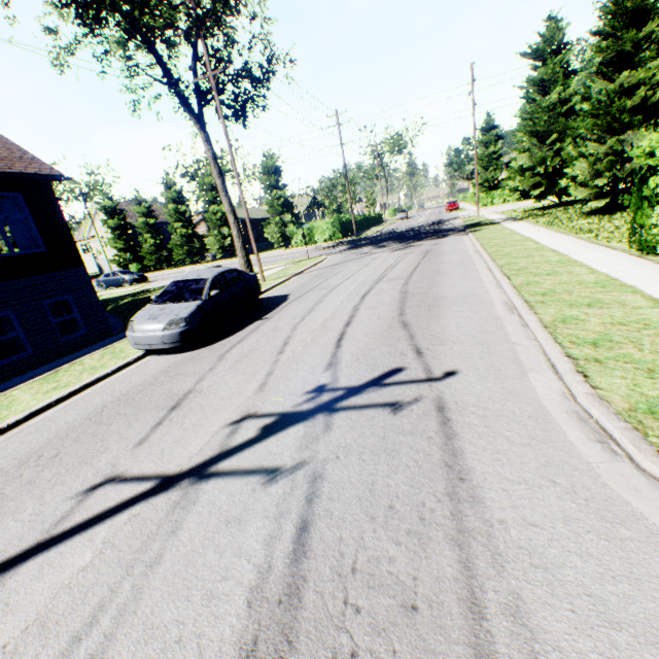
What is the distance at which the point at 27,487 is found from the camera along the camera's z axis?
4.14 metres

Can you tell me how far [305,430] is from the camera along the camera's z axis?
414 centimetres

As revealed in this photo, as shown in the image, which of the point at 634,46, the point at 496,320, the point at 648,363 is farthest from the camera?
the point at 634,46

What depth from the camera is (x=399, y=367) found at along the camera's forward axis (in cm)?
534

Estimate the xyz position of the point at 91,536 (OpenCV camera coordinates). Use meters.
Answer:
(-2.29, 1.99, 3.17)

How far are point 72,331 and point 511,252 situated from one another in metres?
19.0

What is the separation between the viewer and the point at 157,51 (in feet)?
54.7

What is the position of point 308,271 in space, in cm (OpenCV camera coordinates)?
(-117, -321, 1820)

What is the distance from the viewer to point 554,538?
2344 mm

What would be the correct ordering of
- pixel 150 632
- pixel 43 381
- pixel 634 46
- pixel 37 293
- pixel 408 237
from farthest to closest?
pixel 408 237, pixel 634 46, pixel 37 293, pixel 43 381, pixel 150 632

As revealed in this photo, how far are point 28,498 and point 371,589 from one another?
421 cm

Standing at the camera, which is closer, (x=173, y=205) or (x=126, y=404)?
(x=126, y=404)

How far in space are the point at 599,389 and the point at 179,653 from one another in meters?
4.50

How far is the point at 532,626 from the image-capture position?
1.90 m

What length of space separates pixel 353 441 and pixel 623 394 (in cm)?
294

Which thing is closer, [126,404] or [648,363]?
[648,363]

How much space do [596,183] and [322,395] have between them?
18613 millimetres

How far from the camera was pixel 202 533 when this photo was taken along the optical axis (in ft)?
9.67

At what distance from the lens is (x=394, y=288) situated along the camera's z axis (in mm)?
10438

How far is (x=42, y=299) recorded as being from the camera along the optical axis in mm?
12141

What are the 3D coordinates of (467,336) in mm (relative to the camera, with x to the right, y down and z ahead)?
(2517, 122, 5988)

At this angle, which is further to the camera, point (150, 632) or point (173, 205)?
point (173, 205)

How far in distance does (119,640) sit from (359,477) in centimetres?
210
